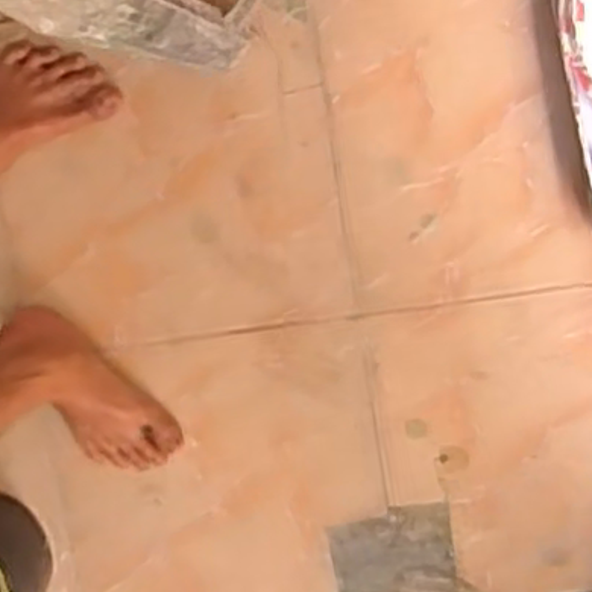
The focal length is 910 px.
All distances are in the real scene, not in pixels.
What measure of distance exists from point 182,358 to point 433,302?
312mm

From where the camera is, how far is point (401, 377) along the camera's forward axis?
3.697ft

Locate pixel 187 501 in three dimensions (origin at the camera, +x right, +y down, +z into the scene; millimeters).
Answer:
(-129, 249, 1217)

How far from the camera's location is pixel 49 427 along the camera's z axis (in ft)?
3.80

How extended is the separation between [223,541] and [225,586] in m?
0.07

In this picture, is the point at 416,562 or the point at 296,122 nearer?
the point at 296,122

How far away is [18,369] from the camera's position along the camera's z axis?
1.07 metres

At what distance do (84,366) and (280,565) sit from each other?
0.36 meters

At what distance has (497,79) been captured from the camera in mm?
1004

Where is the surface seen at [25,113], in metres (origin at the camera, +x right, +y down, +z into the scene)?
(-0.300, -0.208, 1.053)

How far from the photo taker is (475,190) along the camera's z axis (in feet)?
3.45

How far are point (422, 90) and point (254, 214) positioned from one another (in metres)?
0.25

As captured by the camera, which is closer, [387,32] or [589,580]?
[387,32]

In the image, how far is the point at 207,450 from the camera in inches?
46.98

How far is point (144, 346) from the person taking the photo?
1.16m

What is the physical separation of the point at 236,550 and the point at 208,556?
1.42 inches

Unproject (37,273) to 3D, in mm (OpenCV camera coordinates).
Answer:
(-305, -32, 1156)

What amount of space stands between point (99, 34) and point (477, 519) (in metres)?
0.81

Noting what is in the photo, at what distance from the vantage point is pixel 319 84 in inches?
40.90

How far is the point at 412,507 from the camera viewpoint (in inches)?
46.67
